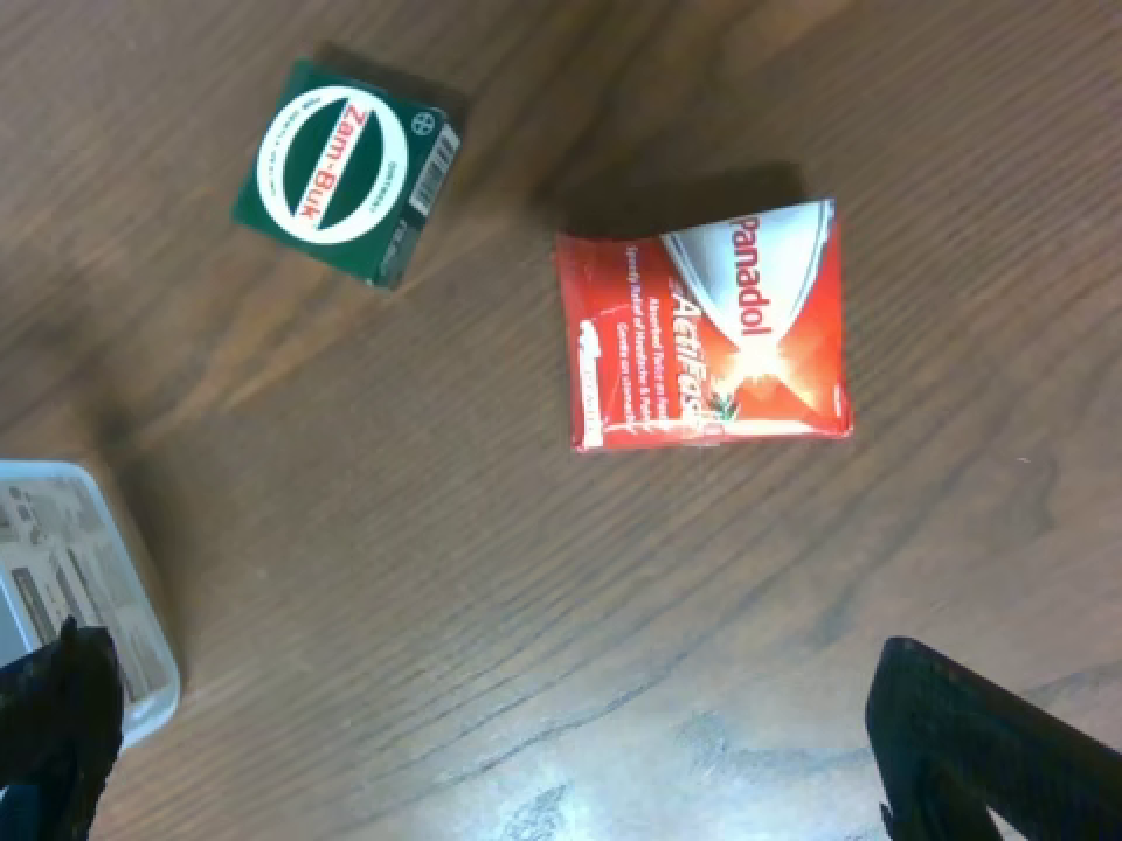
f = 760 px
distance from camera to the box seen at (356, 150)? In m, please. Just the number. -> 0.260
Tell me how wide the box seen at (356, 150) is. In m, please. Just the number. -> 0.064
